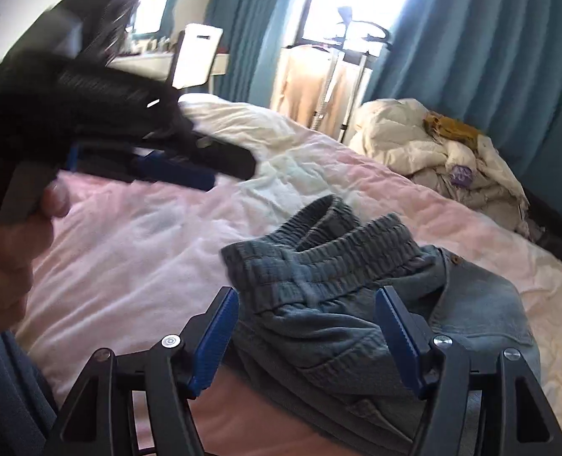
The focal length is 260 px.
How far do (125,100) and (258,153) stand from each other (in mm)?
403

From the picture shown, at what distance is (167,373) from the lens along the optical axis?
59mm

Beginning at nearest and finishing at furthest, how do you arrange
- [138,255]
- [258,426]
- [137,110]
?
[137,110] → [258,426] → [138,255]

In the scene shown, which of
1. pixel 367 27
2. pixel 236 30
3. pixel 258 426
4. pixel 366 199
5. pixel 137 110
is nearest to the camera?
pixel 137 110

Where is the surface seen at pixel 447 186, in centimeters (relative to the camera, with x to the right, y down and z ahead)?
(64.3, -16.1, 84.0)

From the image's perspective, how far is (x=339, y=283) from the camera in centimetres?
18.7

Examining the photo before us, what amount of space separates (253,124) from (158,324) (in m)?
0.448

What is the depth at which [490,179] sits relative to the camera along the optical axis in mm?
778

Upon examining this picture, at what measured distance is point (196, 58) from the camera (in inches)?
42.02

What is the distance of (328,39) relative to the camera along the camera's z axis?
1058 millimetres

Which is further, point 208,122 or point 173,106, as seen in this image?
point 208,122

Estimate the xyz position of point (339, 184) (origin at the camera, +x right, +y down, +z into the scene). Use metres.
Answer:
(0.106, -0.079, 0.451)

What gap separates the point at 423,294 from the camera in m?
0.201

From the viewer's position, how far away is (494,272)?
33.6 cm

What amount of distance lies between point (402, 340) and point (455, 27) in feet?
5.245

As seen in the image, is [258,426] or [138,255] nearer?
[258,426]

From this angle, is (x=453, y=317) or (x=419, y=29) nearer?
(x=453, y=317)

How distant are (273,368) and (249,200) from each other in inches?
9.85

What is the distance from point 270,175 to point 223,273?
0.215 meters

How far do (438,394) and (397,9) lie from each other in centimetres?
166.0

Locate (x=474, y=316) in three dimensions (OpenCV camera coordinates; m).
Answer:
(0.179, 0.086, 0.181)

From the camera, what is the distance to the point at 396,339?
0.080m

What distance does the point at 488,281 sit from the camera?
0.703 ft
